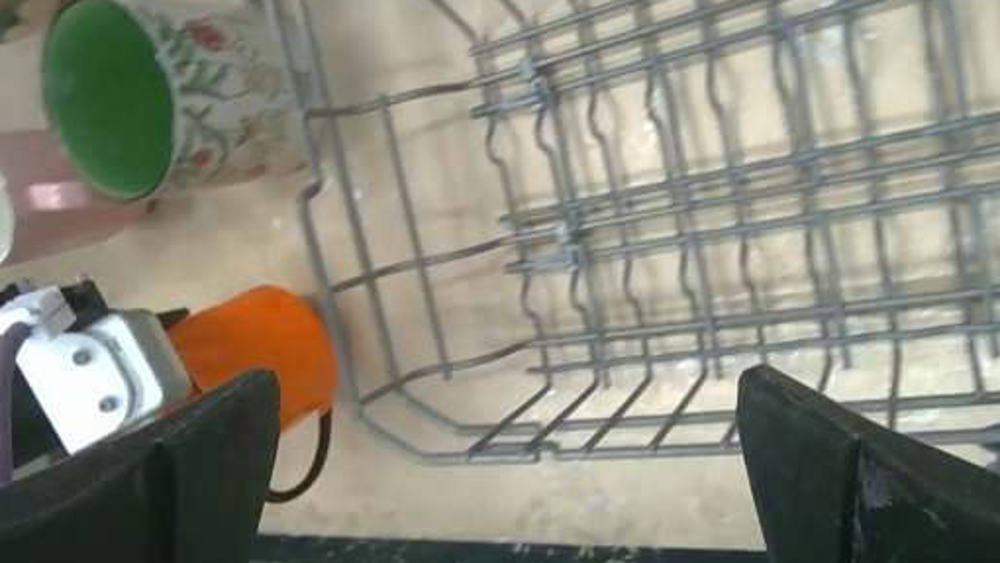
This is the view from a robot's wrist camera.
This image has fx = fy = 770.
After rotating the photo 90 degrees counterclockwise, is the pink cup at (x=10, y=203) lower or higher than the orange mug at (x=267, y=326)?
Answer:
lower
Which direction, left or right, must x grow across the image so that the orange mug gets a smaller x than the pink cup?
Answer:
left
